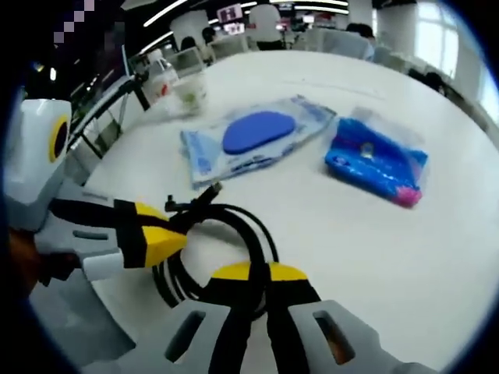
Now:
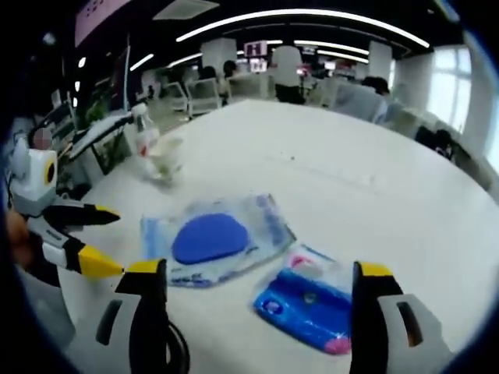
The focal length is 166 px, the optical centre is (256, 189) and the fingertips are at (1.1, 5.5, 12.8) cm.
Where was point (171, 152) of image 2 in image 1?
[198, 78]
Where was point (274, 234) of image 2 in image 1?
[315, 115]
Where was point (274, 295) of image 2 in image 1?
[338, 152]
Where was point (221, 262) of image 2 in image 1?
[277, 142]
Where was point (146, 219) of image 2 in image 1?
[187, 132]
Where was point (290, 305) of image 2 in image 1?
[354, 158]
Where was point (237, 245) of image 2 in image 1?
[288, 126]
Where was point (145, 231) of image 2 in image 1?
[188, 140]
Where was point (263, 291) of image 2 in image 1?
[328, 150]
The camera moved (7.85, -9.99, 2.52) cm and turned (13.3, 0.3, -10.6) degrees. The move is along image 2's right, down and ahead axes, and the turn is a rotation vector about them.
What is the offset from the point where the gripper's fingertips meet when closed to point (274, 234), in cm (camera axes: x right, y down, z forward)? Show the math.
Match in image 1: (315, 115)
Lens distortion: too large to triangulate
Depth by eye ≈ 21.2 cm
Right of the camera ≈ 2.3 cm
Down from the camera ≈ 5.9 cm
From the fingertips = (right, down, depth) − fingertips = (2.3, 5.9, 21.2) − (1.1, 5.5, 12.8) = (1.2, 0.4, 8.4) cm
Would the fingertips close on that exact spot? no
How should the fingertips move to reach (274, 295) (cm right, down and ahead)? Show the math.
Match in image 1: (338, 152)
Lens distortion: too large to triangulate
Depth by eye ≈ 15.2 cm
Right of the camera ≈ 1.9 cm
Down from the camera ≈ 11.5 cm
From the fingertips = (right, down, depth) − fingertips = (1.9, 11.5, 15.2) − (1.1, 5.5, 12.8) = (0.8, 6.0, 2.4) cm
Would the fingertips close on that exact spot? no
